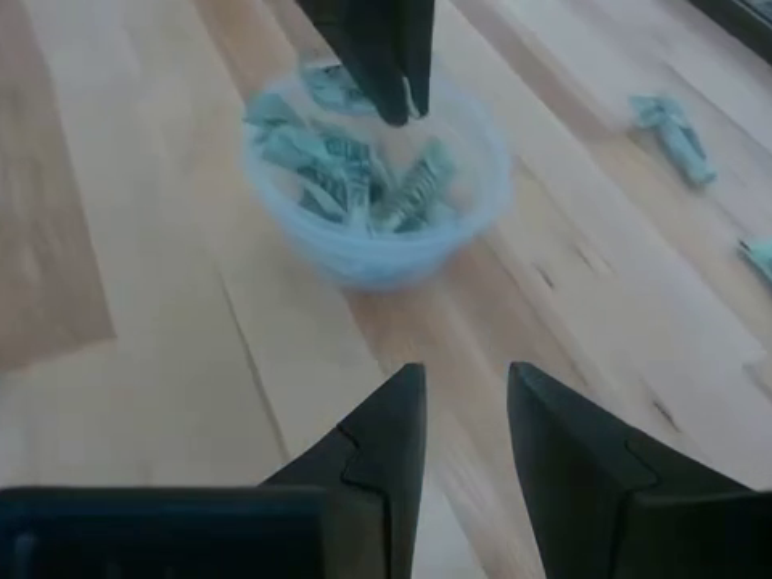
From the fingertips, how far forward (along the gripper axis) is the translucent whitish cup located at (381,262), in centimeters? A rough figure will do.
Answer:
The remaining forward travel before the fingers are even with the translucent whitish cup located at (381,262) is 8 centimeters.
Is the translucent whitish cup located at (381,262) within 5 centimeters of the gripper's line of approach? Return a boolean.
Answer:
True
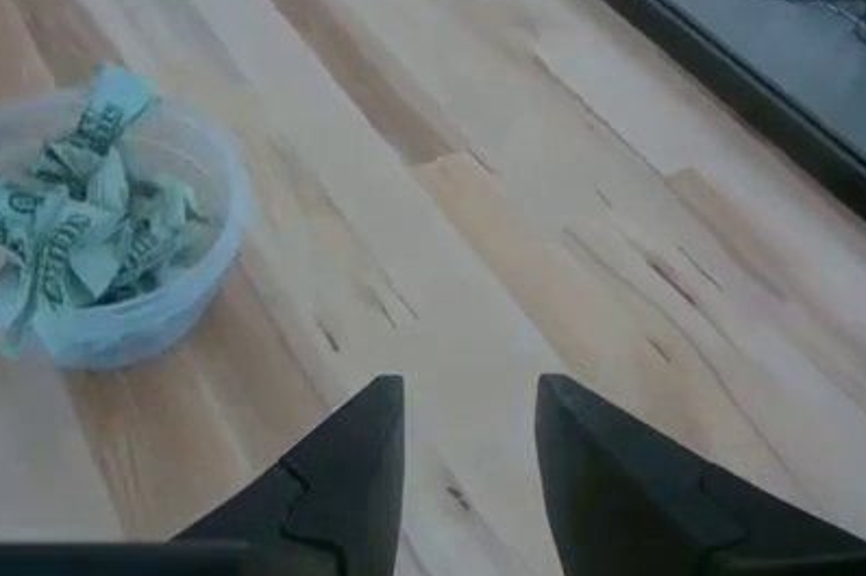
From the fingertips, how far forward (along the gripper axis) is the translucent whitish cup located at (101,337), in centimeters? A rough figure will do.
Answer:
The remaining forward travel before the fingers are even with the translucent whitish cup located at (101,337) is 10 centimeters.
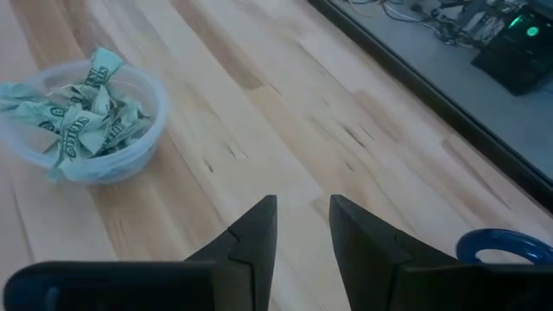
From the fingertips, how far forward (along the gripper axis) is the dark blue mug located at (510,241), in centimeters? A rough figure will do.
Answer:
The remaining forward travel before the fingers are even with the dark blue mug located at (510,241) is 7 centimeters.
